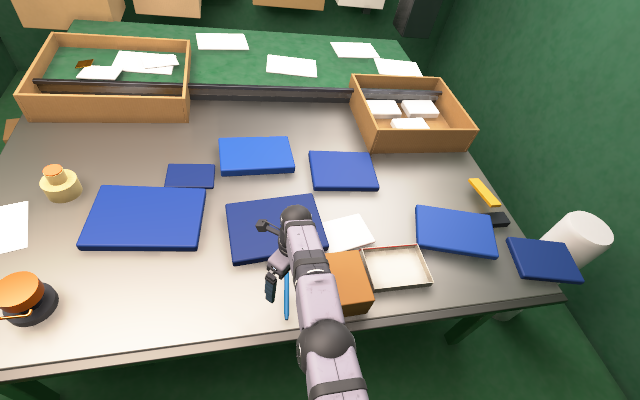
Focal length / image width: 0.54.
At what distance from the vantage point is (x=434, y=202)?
150.3 cm

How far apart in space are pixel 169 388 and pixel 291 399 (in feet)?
1.747

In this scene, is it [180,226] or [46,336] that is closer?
[46,336]

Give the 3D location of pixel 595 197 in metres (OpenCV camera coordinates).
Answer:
(1.499, -0.014, 1.924)

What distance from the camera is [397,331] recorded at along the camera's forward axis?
186.0 centimetres

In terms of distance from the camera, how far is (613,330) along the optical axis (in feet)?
6.118

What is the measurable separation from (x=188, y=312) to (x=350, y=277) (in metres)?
0.493

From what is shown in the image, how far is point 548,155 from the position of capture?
2197 millimetres

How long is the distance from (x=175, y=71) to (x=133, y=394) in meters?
1.472

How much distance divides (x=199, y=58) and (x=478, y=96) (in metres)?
2.102

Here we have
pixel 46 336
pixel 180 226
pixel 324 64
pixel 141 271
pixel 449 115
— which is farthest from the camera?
pixel 324 64

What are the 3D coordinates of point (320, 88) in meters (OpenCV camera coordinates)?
(0.002, -0.554, 1.757)

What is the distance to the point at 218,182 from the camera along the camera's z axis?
1390 mm

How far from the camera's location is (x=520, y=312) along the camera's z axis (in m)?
2.050

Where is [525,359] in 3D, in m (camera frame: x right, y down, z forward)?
(1.086, 0.843, 1.869)

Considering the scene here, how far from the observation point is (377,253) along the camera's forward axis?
4.209ft

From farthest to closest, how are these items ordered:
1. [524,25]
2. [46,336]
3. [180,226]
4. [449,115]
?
[524,25]
[449,115]
[180,226]
[46,336]

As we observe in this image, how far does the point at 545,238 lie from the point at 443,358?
2.534 feet

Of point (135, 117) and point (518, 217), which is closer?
point (135, 117)

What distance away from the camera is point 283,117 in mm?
1726

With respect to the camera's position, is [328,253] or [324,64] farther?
[324,64]

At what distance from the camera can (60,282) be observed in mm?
1044

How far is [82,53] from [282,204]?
130.0 centimetres
